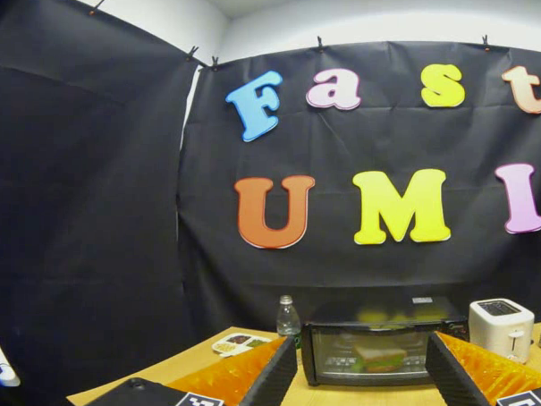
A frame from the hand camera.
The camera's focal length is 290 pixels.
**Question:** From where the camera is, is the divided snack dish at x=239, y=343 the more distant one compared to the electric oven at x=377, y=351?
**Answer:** Yes.

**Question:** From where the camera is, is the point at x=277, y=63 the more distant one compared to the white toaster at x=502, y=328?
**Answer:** Yes.

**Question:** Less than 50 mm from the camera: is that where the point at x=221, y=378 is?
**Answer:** No.

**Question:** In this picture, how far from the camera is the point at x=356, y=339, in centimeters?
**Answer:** 49.9 cm.

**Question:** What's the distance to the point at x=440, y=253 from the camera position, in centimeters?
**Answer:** 85.3 cm.

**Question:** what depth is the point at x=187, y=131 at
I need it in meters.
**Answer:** 1.299 m.

